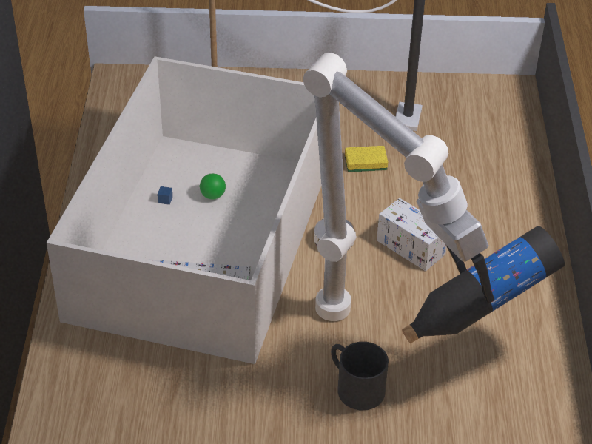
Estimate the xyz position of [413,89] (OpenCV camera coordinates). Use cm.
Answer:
(26.9, -30.3, 288.0)

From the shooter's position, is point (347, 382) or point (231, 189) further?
point (231, 189)

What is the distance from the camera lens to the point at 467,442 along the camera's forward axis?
7.496 ft

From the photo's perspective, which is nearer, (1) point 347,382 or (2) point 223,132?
(1) point 347,382

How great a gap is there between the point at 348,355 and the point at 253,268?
13.47 inches

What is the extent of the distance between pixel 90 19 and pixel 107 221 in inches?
24.51

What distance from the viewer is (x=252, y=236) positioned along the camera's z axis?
265.6 centimetres

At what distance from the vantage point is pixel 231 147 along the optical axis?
9.369 ft

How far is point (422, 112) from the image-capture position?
9.751 feet

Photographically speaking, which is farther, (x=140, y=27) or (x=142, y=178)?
(x=140, y=27)

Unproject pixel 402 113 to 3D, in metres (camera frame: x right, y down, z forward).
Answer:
(0.248, -0.254, 2.943)

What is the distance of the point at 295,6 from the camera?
14.323ft

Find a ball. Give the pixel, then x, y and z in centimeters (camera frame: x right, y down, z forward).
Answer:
[212,186], at (-17.9, -7.7, 269.7)

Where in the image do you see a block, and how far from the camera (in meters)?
(165,195), 2.705 meters

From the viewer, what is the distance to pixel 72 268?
7.725 feet

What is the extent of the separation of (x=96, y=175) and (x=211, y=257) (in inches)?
11.72

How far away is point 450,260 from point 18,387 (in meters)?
1.187

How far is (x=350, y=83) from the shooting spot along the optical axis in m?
2.105

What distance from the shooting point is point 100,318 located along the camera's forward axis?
2.436 metres
